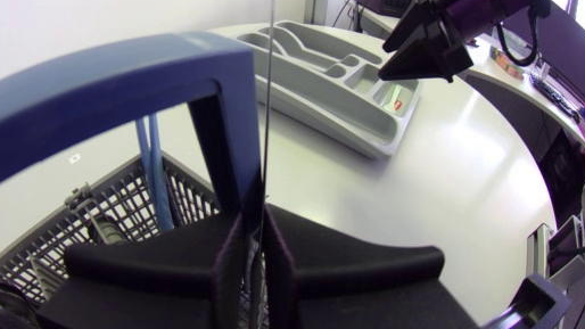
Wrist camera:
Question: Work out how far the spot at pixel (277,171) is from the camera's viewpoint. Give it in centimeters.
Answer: around 30.5 centimeters

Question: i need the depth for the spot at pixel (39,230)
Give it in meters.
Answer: around 0.097 meters

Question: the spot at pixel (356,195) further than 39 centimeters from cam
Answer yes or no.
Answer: no

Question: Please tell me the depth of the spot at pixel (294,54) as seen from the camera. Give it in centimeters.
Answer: around 52.7 centimeters

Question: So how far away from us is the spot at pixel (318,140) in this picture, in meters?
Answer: around 0.351 meters

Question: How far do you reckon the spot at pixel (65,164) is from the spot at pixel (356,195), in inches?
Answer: around 15.4 inches

